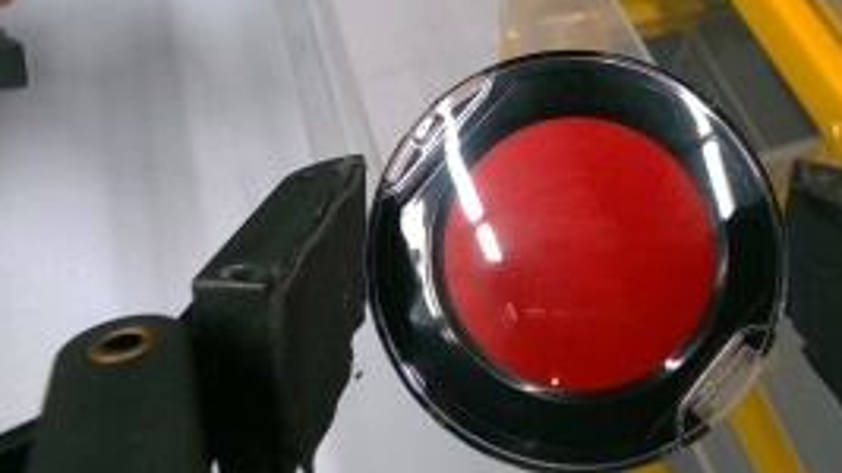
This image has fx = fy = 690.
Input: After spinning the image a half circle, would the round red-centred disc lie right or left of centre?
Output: left
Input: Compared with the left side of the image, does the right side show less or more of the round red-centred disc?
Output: more
